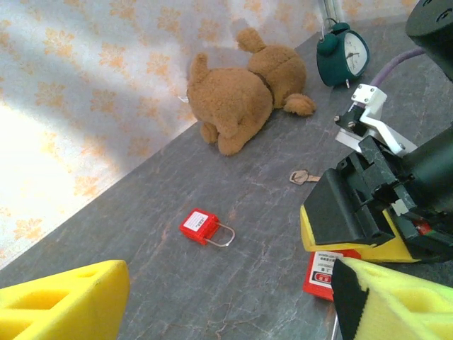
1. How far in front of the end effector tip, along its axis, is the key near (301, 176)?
10.5 in
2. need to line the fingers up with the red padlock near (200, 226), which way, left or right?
left
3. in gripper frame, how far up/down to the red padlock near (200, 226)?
down by 6.1 in
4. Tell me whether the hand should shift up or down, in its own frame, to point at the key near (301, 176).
down
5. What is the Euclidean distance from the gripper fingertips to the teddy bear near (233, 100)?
15.1 in
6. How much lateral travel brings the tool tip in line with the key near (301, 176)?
right by 3.9 in
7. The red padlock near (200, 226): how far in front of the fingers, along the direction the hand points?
9.0 in
